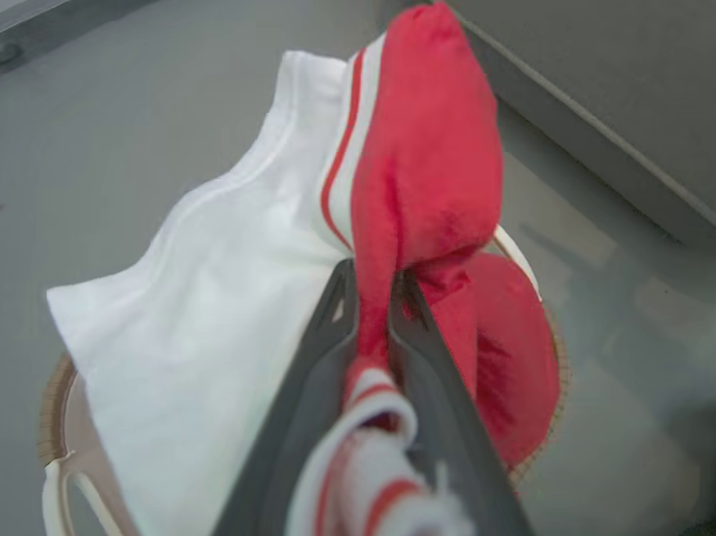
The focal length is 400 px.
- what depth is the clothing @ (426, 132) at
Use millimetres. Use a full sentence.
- Seen from the camera, the clothing @ (426, 132) lies at a depth of 100 millimetres.
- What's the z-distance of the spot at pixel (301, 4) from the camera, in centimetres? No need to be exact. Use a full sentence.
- In camera coordinates, the spot at pixel (301, 4) has a depth of 54 centimetres.
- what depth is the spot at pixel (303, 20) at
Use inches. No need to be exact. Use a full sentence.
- The estimated depth of the spot at pixel (303, 20) from the camera is 21 inches.
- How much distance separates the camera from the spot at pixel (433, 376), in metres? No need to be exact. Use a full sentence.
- The depth of the spot at pixel (433, 376) is 0.07 metres.
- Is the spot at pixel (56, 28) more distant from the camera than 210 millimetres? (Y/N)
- Y.
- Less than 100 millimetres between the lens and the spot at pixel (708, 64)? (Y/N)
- N.
